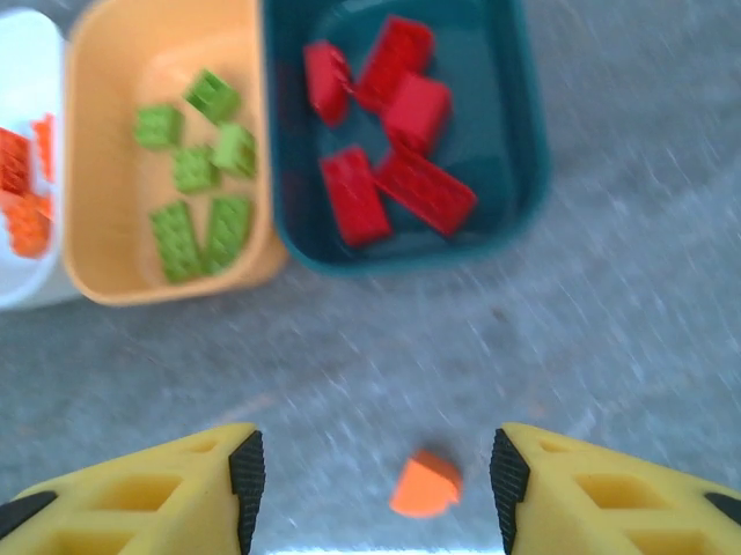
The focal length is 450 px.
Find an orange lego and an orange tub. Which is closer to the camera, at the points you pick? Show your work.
Orange lego: at (425, 483), depth ~ 26.5 cm
Orange tub: at (98, 248), depth ~ 33.8 cm
Depths: 26.5 < 33.8
Closer: orange lego
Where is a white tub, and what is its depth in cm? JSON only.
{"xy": [23, 295], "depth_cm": 32.3}
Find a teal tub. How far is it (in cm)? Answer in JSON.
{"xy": [510, 174], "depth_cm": 30.7}
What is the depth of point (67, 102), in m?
0.34
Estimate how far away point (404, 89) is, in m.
0.30
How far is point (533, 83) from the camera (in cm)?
24.8
